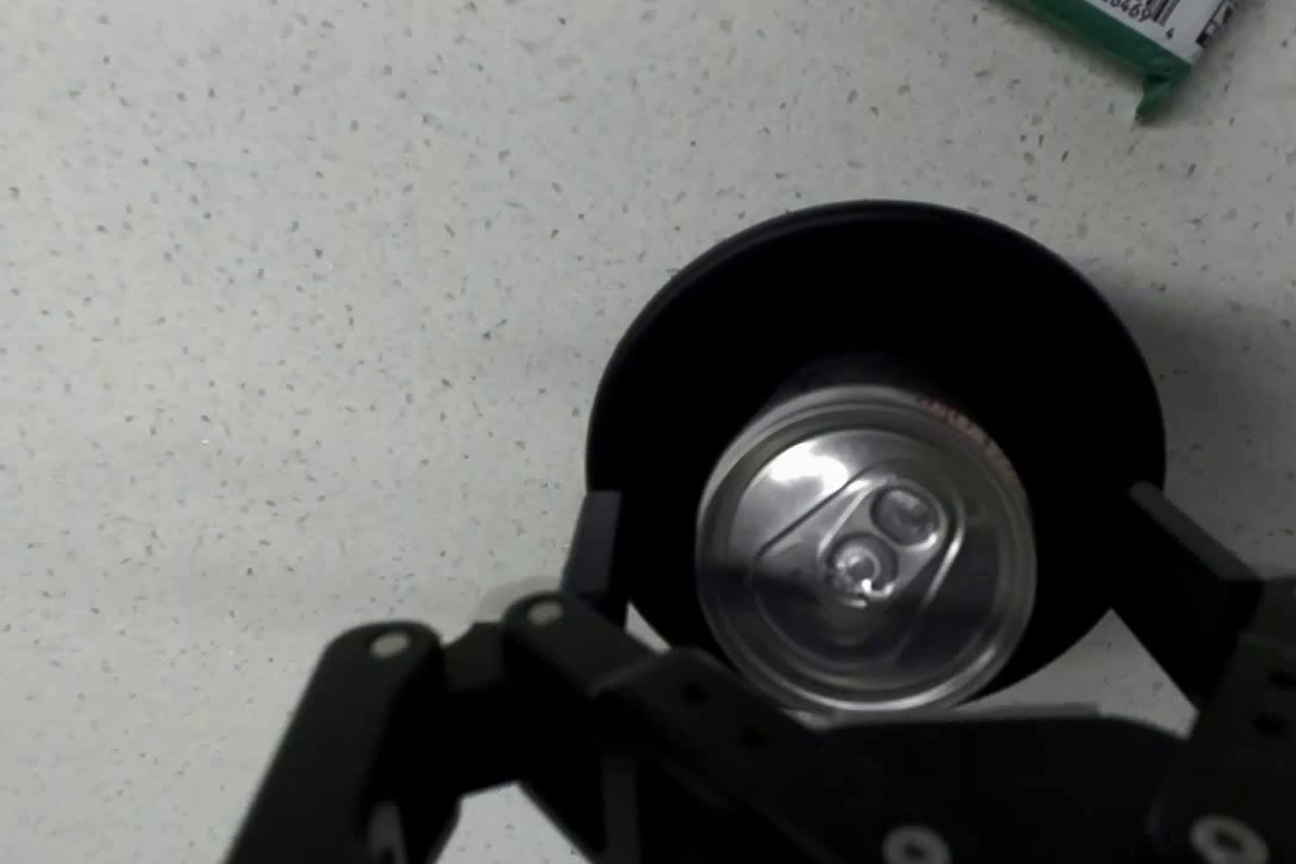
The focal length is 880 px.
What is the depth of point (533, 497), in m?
0.270
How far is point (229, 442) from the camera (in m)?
0.273
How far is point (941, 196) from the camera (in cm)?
22.2
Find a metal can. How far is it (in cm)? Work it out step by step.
Pixel: (863, 523)
Opposite edges: (697, 546), (1033, 546)
Apparent span = 1033 - 697 = 336 px
Physical span ~ 5.4 cm
Depth = focal length * physical span / apparent span = 880 * 5.4 / 336 = 14.1 cm
